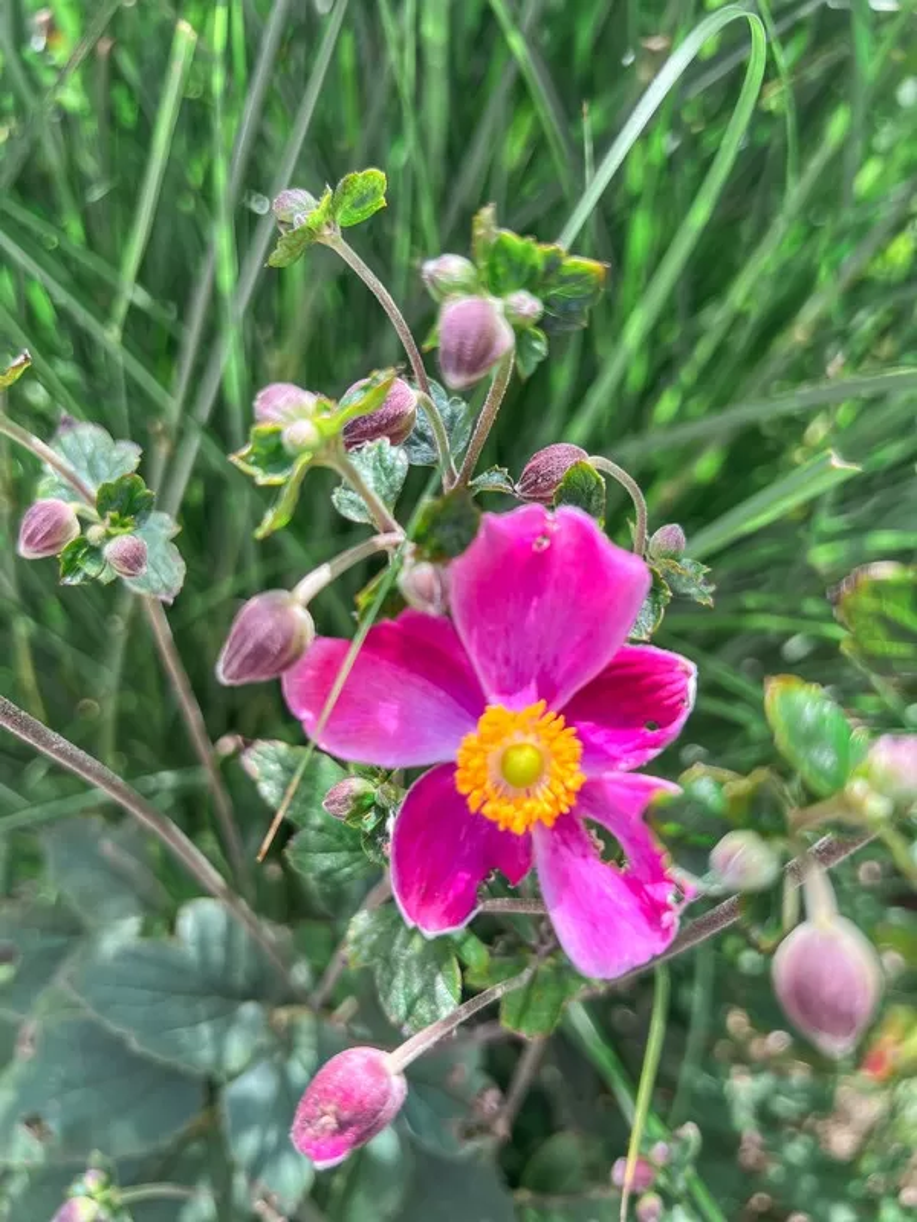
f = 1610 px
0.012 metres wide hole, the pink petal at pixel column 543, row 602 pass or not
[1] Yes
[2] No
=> 2
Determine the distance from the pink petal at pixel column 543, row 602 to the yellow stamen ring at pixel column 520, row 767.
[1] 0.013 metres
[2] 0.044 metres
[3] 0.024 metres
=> 3
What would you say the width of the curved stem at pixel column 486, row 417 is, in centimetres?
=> 0.2 centimetres
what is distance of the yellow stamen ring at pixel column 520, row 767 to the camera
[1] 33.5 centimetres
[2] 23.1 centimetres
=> 2
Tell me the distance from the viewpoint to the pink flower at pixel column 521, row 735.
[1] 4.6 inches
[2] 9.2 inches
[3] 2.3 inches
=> 2
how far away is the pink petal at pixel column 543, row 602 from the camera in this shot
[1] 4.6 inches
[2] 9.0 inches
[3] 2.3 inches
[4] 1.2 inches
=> 2
